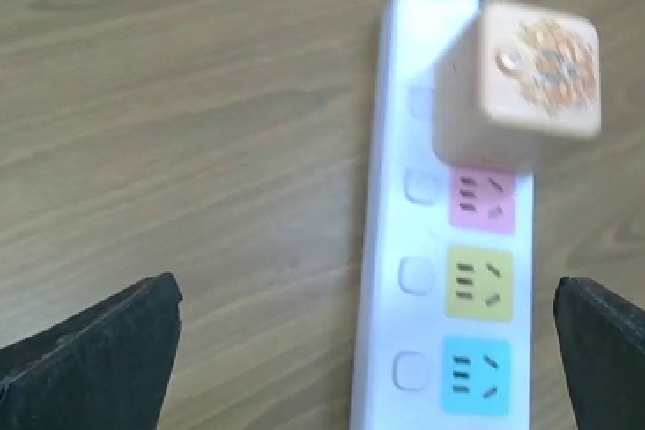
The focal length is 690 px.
After a pan to centre the beige plug that goes twice as far as needed, on which side of centre does the beige plug end up, right or left?

left

Sorting the image centre and the beige plug by x descending, which comes first, the object or the centre?

the object

